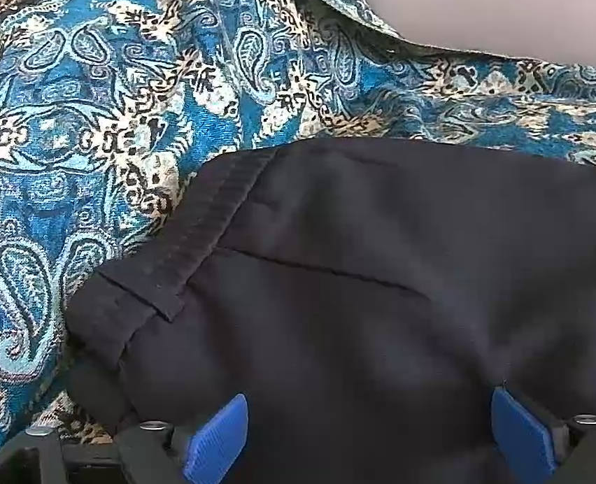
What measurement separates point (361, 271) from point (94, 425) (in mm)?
135

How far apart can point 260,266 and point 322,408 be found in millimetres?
75

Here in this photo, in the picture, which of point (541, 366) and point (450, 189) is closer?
point (541, 366)

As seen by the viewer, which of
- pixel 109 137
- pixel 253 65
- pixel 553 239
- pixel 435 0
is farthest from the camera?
pixel 435 0

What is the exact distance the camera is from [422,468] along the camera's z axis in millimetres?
133

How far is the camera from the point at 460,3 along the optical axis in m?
0.43

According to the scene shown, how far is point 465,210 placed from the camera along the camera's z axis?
0.21m

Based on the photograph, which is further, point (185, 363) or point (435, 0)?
point (435, 0)

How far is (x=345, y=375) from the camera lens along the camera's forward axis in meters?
0.17

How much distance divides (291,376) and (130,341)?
7.4cm

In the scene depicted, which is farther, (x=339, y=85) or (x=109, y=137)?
(x=339, y=85)

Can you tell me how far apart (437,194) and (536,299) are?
71 mm

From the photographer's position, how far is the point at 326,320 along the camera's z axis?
0.602 feet

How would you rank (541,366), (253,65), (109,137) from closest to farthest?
(541,366) → (109,137) → (253,65)

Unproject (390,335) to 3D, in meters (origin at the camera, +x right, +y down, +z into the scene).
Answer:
(0.030, 0.031, 0.168)

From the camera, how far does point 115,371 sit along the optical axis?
20.0 centimetres

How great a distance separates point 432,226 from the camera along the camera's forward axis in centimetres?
20.7

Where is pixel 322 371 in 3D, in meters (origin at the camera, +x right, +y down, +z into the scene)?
(0.008, 0.043, 0.170)

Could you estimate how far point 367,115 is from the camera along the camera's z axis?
0.43 metres

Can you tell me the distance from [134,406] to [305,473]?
0.08 m

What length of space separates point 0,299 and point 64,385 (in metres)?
0.05

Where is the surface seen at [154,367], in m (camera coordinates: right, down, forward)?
(-0.056, 0.047, 0.192)

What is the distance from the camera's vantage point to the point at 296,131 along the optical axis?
1.326 feet
